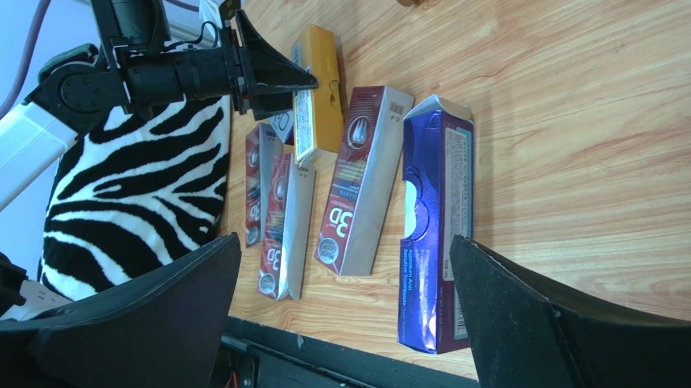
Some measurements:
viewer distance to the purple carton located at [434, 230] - 277 millimetres
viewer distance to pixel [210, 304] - 115 millimetres
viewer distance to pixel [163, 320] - 86 millimetres
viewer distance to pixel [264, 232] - 522 millimetres
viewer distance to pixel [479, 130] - 312 millimetres
